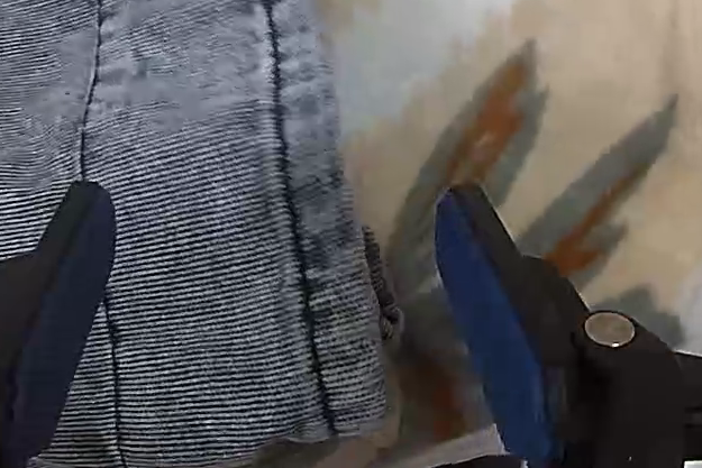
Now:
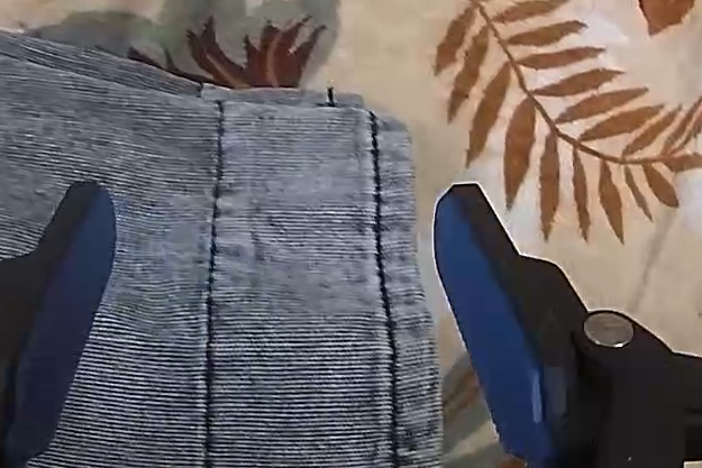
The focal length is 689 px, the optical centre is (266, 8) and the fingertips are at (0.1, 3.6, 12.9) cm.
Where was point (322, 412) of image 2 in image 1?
[214, 238]
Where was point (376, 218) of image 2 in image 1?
out of view
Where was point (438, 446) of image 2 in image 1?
[359, 257]
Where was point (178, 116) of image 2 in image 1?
out of view
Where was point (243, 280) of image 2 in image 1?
[117, 102]
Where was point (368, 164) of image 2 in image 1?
out of view
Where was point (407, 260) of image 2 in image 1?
[306, 30]
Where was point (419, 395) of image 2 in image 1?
[319, 193]
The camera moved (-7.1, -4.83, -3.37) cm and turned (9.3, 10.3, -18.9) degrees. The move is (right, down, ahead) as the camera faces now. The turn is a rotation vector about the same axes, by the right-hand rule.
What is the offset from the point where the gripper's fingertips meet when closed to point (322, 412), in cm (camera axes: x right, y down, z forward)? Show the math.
Match in image 1: (214, 238)
Lens distortion: noticeable, but triangulation still works here
Without the rotation = (214, 238) rotated by (-9.3, -10.3, 18.9) degrees = (-21, 327)
Parallax in x = -21 - 322 = -343 px
Pixels from centre = -21 - 266 = -287 px
Depth = (focal length × move right - pixels from centre × move ahead) / parallax = (689 × (-7.1) - (-287) × (-3.37)) / (-343) = (-4891.9 - 967.19) / (-343) = -5859.09 / (-343) = 17.1 cm
Right of the camera ≈ 1.6 cm
Down from the camera ≈ 11.5 cm
Offset = (right, down, depth) - fingertips = (1.6, 11.5, 17.1) - (0.1, 3.6, 12.9) = (1.5, 7.9, 4.2) cm
Is that point where the fingertips would close? no
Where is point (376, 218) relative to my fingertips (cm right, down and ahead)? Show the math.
Match in image 1: out of view, so can't triangulate
Estimated depth ≈ 21.3 cm
Right of the camera ≈ 3.6 cm
Down from the camera ≈ 6.8 cm
Offset = (right, down, depth) - fingertips = (3.6, 6.8, 21.3) - (0.1, 3.6, 12.9) = (3.5, 3.2, 8.4) cm
Is that point where the fingertips would close? no
